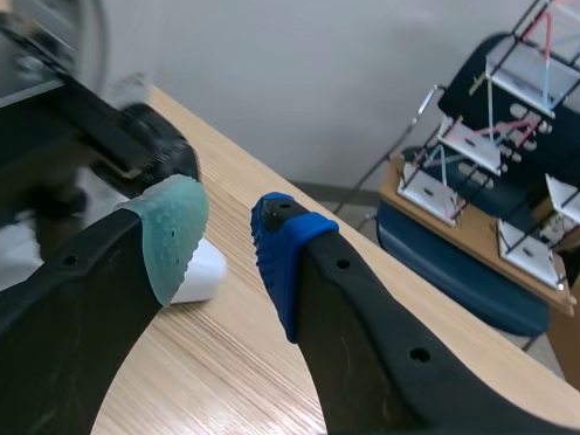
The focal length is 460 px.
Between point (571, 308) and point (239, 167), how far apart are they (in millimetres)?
976

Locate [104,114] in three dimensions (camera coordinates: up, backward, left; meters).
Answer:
(0.048, -0.205, 0.086)

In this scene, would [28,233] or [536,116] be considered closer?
[28,233]

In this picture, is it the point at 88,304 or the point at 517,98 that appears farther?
the point at 517,98

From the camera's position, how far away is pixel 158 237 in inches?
4.13

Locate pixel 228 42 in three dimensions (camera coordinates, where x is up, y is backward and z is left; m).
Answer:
(0.432, -1.104, 0.151)

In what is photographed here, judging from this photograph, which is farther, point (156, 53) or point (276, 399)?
point (276, 399)

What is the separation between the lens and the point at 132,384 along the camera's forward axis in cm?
31.6

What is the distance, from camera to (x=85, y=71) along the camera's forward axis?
0.761 feet

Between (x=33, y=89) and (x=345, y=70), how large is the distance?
46.44 inches

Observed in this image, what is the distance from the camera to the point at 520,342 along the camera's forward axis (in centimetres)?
118.3

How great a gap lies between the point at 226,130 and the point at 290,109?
0.652ft

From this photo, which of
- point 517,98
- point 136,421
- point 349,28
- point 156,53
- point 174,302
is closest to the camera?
point 156,53

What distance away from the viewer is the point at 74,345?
0.078 m

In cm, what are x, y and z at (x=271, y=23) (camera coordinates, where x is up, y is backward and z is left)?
(47.6, -110.3, 4.5)

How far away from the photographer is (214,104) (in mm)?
1243

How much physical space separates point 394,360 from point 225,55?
116.4 cm

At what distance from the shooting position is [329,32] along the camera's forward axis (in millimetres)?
1173

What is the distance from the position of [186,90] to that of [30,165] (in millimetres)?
1063

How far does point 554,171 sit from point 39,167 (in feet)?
4.263

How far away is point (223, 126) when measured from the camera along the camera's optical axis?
1316 mm

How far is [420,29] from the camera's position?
1.242m

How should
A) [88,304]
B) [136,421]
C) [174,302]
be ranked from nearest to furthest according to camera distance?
1. [88,304]
2. [136,421]
3. [174,302]
